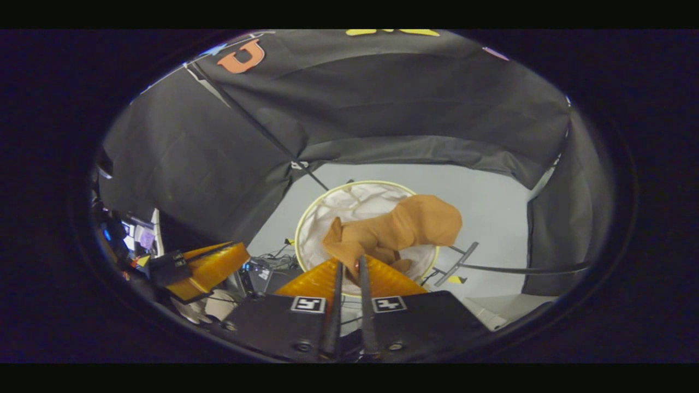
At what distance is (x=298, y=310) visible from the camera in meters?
0.064

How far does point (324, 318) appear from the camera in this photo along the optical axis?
60 millimetres

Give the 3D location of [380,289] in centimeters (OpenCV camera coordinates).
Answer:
(2.0, 5.9, 9.5)

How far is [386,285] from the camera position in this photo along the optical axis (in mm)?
98

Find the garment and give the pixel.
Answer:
[406,226]

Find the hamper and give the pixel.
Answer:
(308, 219)

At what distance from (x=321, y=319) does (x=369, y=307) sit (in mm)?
25

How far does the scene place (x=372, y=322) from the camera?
56 mm

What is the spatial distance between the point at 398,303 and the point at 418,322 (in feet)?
0.062

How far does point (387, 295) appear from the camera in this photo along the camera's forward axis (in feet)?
0.286

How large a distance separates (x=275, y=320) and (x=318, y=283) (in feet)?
0.173

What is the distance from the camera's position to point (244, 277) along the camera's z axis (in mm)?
245

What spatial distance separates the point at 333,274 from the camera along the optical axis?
0.116 meters

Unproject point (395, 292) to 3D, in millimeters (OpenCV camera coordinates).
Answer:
(29, 60, 89)

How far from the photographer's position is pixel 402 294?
0.087 meters

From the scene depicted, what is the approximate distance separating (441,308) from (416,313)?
15 millimetres
